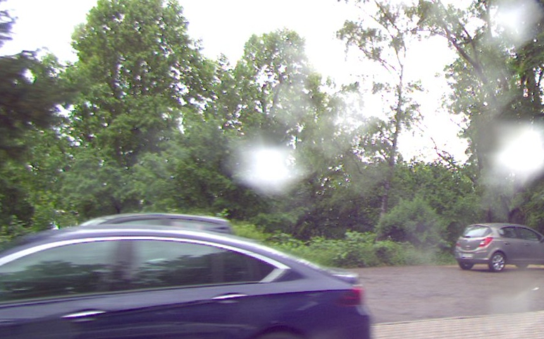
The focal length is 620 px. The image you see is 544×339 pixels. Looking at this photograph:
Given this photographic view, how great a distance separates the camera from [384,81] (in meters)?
27.5

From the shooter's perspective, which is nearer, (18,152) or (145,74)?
(18,152)

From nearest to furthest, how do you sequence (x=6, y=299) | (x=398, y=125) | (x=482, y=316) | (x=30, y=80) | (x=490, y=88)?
(x=6, y=299) → (x=482, y=316) → (x=30, y=80) → (x=398, y=125) → (x=490, y=88)

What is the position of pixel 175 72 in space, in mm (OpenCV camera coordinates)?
(-5869, -5845, 42116)

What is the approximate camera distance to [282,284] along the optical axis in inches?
198

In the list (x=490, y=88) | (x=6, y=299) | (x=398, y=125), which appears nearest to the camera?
(x=6, y=299)

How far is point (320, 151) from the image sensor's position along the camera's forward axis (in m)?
29.0

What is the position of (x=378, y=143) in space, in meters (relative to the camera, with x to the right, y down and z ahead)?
(4.96, -1.19, 28.75)

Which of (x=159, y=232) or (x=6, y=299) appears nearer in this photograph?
(x=6, y=299)

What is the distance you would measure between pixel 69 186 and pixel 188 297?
112 ft

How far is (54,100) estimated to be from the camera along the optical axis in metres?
12.1

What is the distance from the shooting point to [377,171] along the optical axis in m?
28.3

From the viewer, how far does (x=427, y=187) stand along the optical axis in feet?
93.6

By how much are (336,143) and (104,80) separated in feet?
61.6

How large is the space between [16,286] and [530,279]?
39.2ft

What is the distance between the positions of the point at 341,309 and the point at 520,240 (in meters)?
15.3

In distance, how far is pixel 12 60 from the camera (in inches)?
478

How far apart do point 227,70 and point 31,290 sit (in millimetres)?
46047

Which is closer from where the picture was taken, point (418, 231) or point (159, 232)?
point (159, 232)

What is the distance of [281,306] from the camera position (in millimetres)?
4858

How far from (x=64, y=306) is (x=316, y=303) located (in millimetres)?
1822

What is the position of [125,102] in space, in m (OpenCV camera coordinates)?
(-8.91, -3.98, 42.17)

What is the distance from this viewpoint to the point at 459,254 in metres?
19.1
